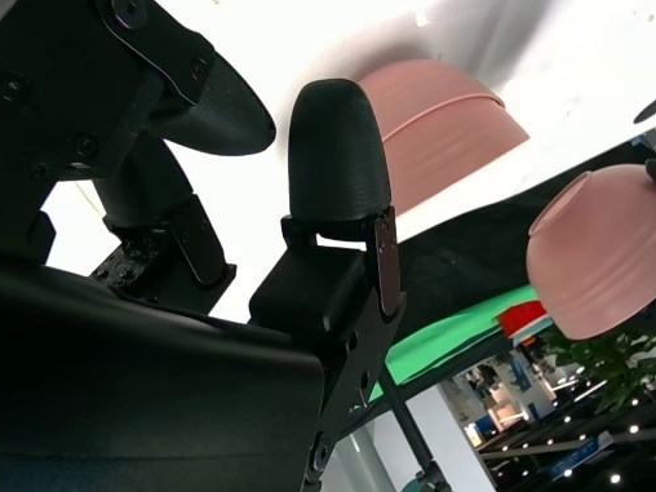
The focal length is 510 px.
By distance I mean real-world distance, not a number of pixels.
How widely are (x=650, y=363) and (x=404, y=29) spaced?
4208 millimetres

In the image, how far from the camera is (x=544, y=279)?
341 millimetres

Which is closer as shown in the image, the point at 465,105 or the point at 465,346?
the point at 465,105

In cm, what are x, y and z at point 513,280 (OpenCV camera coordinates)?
(30.8, 5.8, 84.3)

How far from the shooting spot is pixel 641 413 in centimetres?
453.4

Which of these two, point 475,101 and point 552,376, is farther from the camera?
point 552,376

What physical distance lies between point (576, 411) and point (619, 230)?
5.325m

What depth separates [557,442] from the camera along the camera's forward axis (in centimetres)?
488.6

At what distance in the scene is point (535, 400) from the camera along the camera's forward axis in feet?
15.557

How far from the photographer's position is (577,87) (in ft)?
1.606

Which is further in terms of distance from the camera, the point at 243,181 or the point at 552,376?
the point at 552,376

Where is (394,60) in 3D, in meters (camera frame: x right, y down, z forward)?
(0.042, -0.118, 0.318)

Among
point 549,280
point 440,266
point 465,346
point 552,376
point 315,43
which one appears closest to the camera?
point 315,43

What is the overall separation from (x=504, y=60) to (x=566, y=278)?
173mm

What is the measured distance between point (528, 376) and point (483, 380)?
0.417 metres

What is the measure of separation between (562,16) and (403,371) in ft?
2.402

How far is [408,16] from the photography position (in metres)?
0.288

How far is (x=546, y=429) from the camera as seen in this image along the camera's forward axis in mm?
4954

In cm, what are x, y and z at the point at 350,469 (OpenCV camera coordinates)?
(13.0, 128.0, 295.4)

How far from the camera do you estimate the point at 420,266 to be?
2.842 ft

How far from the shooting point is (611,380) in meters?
3.700

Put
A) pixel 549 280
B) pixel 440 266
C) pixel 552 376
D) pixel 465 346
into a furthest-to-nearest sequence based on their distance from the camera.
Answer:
pixel 552 376 > pixel 465 346 > pixel 440 266 > pixel 549 280

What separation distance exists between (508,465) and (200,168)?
18.105 feet
